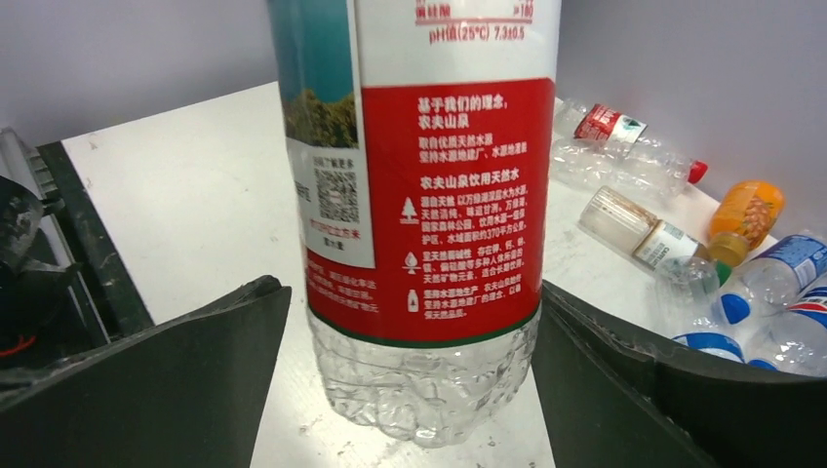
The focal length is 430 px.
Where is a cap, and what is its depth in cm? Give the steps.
Pixel: (615, 219)
Edge pixels: (589, 203), (644, 237)
Apparent size = sqrt((644 - 589)^2 + (237 - 203)^2) = 65 px
Real size: about 7.5 cm
Distance = focal length * real size / apparent size = 430 * 7.5 / 65 = 49.6 cm
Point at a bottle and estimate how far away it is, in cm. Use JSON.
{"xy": [745, 216], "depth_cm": 51.6}
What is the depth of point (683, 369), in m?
0.068
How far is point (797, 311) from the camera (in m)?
0.446
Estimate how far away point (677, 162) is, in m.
0.577
